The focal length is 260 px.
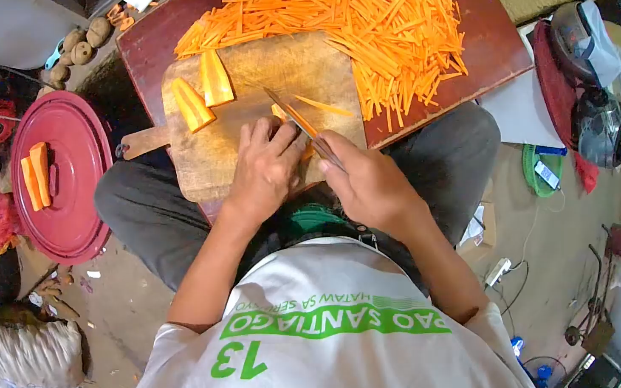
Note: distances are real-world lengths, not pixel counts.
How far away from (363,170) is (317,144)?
6.6 centimetres

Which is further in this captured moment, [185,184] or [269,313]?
[185,184]

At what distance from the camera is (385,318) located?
0.23 metres

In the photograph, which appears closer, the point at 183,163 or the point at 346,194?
the point at 346,194

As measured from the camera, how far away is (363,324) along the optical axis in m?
0.22

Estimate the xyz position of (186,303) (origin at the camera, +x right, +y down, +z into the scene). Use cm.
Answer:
(-17.9, 16.0, 32.4)

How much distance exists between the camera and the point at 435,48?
1.093 ft

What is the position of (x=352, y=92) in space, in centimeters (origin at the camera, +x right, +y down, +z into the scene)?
(6.6, -15.3, 37.1)

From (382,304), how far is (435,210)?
226mm

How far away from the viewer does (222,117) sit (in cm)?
35.9

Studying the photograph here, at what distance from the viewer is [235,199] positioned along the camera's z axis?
1.077 feet

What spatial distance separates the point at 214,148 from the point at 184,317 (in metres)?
0.26

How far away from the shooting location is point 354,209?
0.925 feet

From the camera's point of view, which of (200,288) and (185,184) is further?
(185,184)

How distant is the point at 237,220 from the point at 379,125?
10.56 inches

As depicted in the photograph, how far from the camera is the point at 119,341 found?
0.85m

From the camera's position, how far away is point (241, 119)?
0.36 m

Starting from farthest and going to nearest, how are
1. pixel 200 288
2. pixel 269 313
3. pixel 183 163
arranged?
1. pixel 183 163
2. pixel 200 288
3. pixel 269 313

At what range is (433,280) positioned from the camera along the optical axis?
286 mm

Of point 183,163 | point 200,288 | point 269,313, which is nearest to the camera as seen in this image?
point 269,313

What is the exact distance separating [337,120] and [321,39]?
13.1 centimetres

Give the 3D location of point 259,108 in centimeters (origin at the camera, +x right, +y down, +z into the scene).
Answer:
(-7.2, -12.5, 36.0)

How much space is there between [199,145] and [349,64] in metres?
0.26
